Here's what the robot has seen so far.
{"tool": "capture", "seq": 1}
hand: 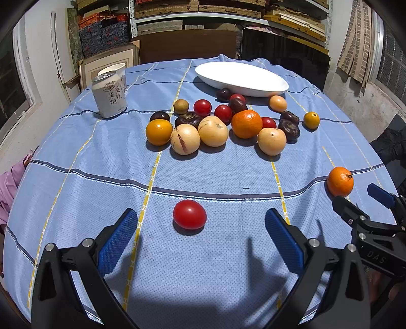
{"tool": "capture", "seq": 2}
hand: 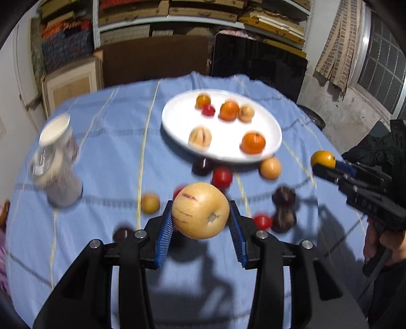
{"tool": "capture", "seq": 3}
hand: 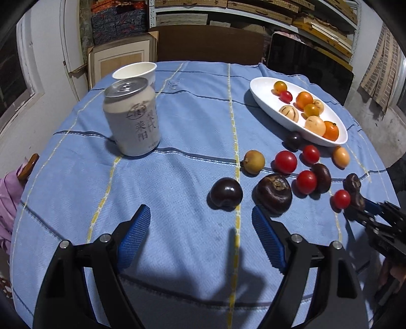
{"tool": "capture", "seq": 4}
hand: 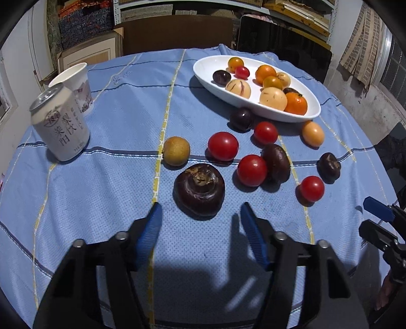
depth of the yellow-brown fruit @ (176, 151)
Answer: 5.7 inches
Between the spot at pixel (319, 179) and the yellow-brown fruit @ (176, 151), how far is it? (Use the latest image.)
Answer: 6.1 inches
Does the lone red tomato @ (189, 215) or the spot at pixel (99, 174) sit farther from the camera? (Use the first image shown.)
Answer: the spot at pixel (99, 174)
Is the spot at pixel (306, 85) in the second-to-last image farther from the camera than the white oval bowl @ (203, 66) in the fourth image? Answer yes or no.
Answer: yes
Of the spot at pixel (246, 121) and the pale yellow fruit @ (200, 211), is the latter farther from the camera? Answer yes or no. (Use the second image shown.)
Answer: no
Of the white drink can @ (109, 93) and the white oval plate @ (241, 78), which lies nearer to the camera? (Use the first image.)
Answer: the white drink can
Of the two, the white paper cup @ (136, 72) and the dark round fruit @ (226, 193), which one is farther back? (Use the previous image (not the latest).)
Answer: the white paper cup
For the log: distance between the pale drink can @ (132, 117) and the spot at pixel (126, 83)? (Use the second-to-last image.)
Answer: 1.8 inches
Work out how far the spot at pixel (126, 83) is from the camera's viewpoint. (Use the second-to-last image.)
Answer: 5.8 inches
